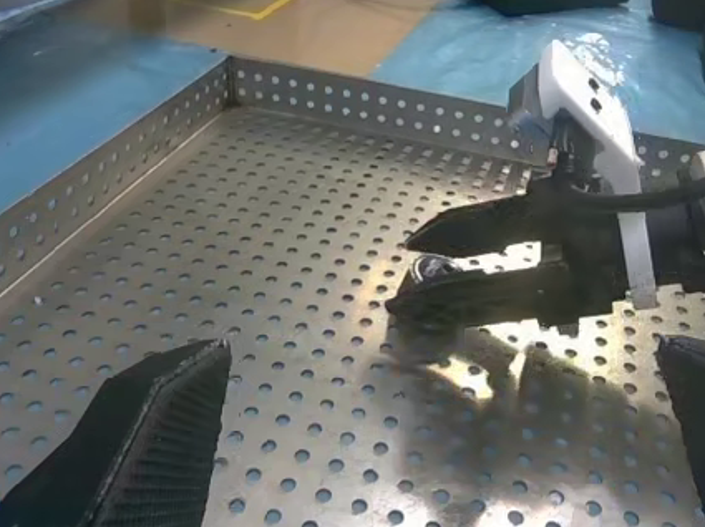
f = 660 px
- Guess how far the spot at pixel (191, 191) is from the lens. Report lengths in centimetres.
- It's about 42.0 cm away.
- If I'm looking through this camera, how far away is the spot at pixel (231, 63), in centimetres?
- It's 51.1 cm away.
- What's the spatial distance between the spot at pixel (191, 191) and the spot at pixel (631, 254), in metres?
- Around 0.271 m, point to point.
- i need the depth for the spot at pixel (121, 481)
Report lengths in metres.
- Close to 0.066 m.
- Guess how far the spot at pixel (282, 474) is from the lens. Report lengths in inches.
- Estimated at 9.9 in.
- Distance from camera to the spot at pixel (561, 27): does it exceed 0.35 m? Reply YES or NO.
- YES
